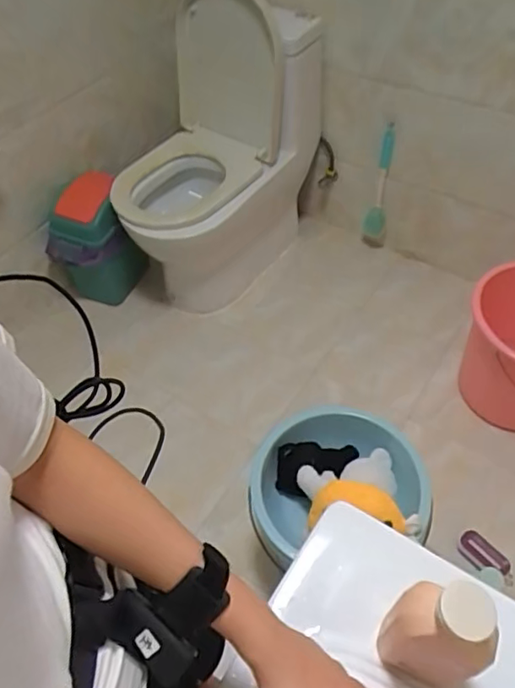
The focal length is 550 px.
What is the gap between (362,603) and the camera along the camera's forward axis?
0.546 metres

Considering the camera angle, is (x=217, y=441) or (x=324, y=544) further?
(x=217, y=441)

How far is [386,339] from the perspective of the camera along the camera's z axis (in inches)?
63.12

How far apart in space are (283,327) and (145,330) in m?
0.422

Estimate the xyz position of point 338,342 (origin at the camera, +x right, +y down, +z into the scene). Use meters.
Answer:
(0.241, -0.004, 1.640)

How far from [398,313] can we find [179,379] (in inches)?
26.33

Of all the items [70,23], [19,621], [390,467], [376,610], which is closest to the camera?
[19,621]

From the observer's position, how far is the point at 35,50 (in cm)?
140.0

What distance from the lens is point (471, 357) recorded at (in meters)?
1.500

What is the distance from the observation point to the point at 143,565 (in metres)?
0.392

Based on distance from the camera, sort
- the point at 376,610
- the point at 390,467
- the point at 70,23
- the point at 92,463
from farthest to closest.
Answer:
1. the point at 70,23
2. the point at 390,467
3. the point at 376,610
4. the point at 92,463

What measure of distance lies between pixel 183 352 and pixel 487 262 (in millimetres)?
930

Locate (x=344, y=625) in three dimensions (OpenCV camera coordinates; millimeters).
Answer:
(84, 268, 536)

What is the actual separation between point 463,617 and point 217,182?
1.430m

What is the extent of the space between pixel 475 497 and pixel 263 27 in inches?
48.25

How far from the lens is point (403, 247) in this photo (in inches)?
67.20

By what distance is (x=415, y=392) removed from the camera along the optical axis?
1512 millimetres

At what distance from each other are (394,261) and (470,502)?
0.759m

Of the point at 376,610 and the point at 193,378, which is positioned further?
the point at 193,378

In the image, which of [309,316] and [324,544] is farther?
[309,316]

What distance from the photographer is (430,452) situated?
4.620 ft

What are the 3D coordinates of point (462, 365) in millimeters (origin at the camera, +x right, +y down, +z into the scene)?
(560, 58, 1513)

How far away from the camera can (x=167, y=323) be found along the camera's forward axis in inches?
67.42
